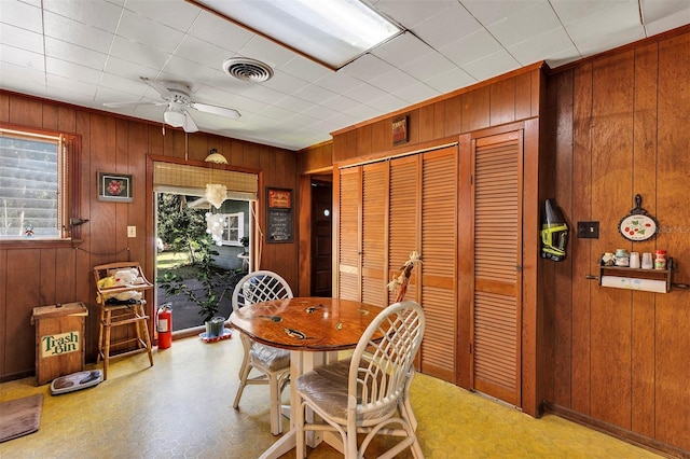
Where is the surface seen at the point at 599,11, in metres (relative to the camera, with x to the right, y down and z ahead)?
(1.36, -1.16, 1.71)

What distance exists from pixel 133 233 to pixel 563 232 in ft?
13.0

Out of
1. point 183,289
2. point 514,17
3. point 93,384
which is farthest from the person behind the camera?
point 183,289

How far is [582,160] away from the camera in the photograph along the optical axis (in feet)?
7.41

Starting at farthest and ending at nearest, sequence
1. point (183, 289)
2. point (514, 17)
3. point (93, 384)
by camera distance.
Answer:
point (183, 289)
point (93, 384)
point (514, 17)

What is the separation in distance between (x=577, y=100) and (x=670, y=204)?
0.89 m

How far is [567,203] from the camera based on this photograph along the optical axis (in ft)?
7.61

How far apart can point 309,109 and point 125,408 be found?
289cm

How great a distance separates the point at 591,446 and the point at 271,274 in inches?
99.0

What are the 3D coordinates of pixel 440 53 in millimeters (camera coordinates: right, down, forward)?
(626, -1156, 2100)

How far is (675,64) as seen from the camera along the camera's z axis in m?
1.92

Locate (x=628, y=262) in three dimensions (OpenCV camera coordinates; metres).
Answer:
(1.80, 0.21, 2.03)

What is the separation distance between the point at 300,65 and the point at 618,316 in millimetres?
2739

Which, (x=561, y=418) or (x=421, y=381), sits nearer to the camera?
(x=561, y=418)

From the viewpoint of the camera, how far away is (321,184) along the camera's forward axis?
514 cm

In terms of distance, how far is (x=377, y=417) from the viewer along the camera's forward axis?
5.15 ft

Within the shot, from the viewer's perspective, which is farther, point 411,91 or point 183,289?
point 183,289

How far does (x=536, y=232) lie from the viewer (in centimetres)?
228

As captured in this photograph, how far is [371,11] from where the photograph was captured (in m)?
1.69

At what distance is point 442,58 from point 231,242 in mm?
5989

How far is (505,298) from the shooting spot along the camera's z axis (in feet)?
8.01

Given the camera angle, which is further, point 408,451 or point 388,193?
point 388,193

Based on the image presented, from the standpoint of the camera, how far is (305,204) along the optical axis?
4840 mm
